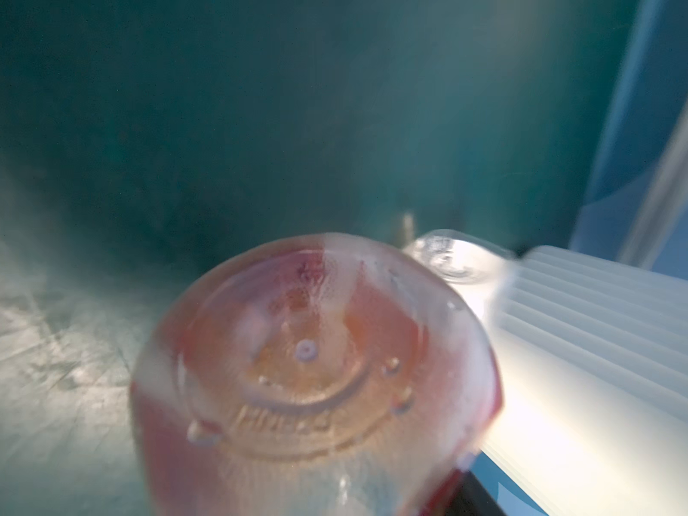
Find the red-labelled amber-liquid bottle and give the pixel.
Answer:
[310, 370]

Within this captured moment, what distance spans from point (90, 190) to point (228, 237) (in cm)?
4.6

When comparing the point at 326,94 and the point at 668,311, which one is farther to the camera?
the point at 668,311

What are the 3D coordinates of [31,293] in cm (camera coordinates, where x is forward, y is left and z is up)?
(8.4, 9.8, -1.0)

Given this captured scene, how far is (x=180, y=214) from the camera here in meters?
0.105

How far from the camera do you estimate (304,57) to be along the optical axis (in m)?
0.114

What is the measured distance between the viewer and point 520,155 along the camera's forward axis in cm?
26.1

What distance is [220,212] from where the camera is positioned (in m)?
0.114

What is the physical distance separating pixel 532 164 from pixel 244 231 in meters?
0.277

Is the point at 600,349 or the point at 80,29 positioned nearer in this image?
the point at 80,29

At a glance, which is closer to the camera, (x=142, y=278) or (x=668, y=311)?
(x=142, y=278)

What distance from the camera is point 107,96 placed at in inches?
3.24

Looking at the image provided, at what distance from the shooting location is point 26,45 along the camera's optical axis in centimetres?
7.0

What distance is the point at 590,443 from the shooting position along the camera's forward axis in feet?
0.663

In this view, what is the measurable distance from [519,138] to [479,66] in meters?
0.091

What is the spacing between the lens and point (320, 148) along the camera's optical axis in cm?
13.3

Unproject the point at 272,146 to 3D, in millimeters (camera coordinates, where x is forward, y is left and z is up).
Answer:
(119, 29, 41)

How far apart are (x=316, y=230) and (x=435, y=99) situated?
97mm
